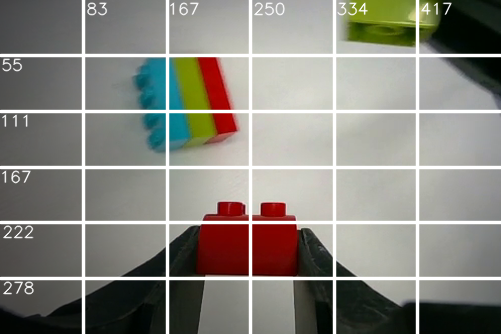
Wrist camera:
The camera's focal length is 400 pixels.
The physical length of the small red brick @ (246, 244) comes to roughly 0.032 meters.
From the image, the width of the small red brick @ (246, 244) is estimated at 0.020 meters.
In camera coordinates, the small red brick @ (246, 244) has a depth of 0.130 meters.
